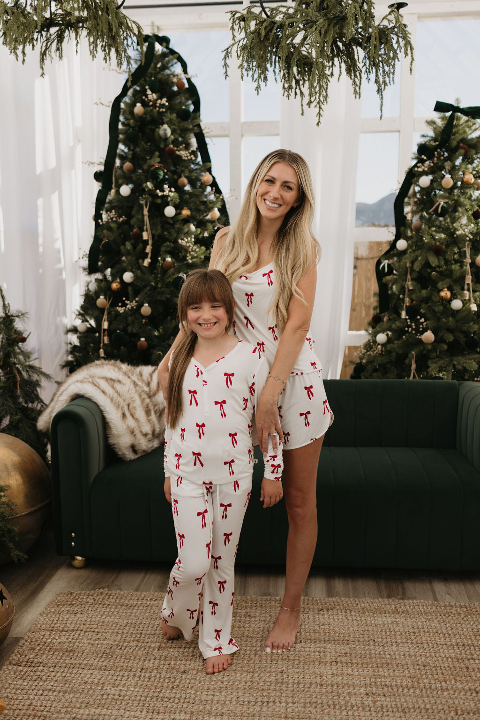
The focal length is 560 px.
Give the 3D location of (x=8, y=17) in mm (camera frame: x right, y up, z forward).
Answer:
(-607, 898, 1466)

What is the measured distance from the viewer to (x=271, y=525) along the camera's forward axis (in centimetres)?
225

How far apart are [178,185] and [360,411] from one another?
5.55 feet

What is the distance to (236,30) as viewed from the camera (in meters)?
3.35

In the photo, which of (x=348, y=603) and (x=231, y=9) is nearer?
(x=348, y=603)

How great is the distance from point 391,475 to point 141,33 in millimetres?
1805

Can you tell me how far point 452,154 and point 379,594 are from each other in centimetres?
246

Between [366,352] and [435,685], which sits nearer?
[435,685]

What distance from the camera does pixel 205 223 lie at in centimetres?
344

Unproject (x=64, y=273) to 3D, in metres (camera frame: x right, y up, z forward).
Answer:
(-1.18, 0.58, 3.77)

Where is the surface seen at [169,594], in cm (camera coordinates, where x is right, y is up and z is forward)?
(-22, -74, 177)

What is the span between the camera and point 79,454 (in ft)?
7.41

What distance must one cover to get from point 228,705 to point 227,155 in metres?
3.50

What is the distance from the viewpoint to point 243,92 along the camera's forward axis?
4000mm

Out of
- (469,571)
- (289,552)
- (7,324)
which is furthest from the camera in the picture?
(7,324)

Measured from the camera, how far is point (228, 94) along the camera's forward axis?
13.1 ft

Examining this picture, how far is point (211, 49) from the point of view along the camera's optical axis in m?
3.98

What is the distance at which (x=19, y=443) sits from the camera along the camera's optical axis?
2498 millimetres

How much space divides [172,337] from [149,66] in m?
1.55

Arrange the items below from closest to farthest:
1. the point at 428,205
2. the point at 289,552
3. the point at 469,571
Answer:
the point at 289,552, the point at 469,571, the point at 428,205

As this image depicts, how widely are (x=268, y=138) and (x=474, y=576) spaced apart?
3.14m

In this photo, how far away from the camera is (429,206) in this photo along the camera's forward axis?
3.33 m

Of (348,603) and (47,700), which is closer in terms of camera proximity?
(47,700)
